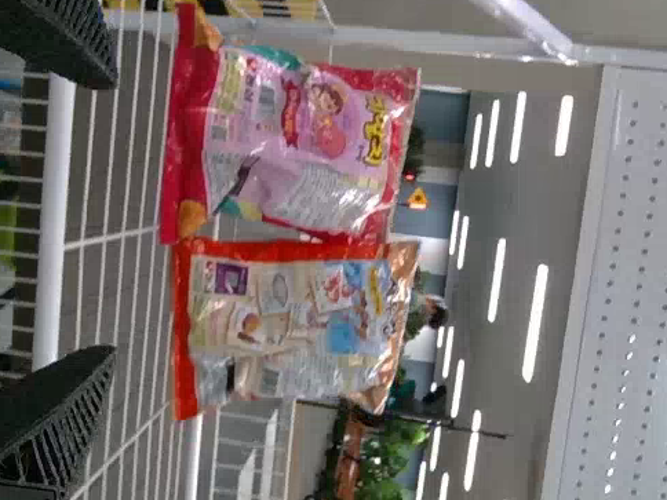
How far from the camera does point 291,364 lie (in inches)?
18.72

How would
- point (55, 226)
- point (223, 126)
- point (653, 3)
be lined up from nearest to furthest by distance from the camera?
point (55, 226)
point (223, 126)
point (653, 3)

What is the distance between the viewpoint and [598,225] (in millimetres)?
488

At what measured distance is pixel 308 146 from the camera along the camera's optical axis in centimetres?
41.7

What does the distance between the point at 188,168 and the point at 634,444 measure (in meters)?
0.470

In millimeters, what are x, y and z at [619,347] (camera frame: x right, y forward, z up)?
(261, 500, -89)

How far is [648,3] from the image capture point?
1.365 meters

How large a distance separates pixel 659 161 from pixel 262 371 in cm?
39.7

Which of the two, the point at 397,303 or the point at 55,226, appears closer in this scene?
the point at 55,226

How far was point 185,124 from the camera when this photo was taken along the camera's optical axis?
0.389 meters

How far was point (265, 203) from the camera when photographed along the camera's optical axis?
1.425 feet

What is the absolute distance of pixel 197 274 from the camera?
44.4 cm

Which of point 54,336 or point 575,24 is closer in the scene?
point 54,336

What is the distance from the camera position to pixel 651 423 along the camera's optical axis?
1.667ft

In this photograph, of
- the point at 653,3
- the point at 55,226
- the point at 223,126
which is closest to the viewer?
the point at 55,226

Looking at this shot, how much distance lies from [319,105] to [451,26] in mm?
1178

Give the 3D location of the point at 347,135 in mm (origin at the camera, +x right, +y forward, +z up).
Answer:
(12, 438, 94)

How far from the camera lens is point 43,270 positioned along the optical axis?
279 millimetres

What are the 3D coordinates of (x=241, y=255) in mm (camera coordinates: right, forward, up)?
(-78, 462, -4)

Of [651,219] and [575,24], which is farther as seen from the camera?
[575,24]

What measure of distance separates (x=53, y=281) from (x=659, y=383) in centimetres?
50.7

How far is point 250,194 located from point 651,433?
42.6 centimetres

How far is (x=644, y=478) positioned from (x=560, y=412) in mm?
100
